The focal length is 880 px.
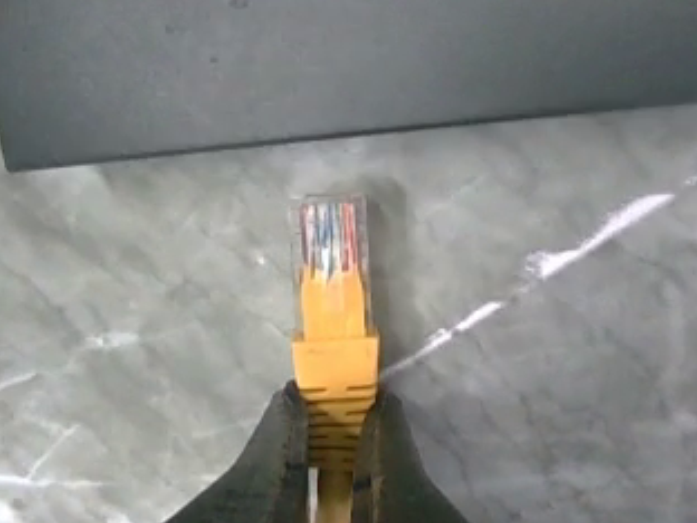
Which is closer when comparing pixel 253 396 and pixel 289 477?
pixel 289 477

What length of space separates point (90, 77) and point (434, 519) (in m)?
0.075

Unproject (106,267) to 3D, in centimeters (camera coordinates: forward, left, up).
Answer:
(15.7, 4.3, -0.1)

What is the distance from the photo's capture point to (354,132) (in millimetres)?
115

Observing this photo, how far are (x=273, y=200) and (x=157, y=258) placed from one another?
0.024 m

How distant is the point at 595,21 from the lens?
103 millimetres

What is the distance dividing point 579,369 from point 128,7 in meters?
0.086

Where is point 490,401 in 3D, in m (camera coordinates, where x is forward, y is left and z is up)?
(0.145, -0.024, -0.023)

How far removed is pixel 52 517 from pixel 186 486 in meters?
0.032

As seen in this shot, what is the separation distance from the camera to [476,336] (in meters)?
0.143

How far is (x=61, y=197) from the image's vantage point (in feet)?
0.510

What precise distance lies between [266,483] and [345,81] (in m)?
0.051

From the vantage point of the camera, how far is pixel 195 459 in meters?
0.162

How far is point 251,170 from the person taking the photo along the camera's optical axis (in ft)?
0.477

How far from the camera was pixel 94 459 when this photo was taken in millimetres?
168

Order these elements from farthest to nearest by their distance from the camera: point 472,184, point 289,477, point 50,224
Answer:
point 50,224 → point 472,184 → point 289,477

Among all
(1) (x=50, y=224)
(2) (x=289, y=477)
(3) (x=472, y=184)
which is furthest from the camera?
(1) (x=50, y=224)

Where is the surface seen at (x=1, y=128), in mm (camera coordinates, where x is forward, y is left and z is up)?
(127, 50, 19)

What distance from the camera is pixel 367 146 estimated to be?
13.9 cm

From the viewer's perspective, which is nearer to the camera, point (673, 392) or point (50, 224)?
point (673, 392)

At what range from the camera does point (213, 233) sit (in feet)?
0.491

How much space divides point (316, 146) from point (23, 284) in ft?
0.204

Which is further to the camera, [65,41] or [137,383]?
[137,383]
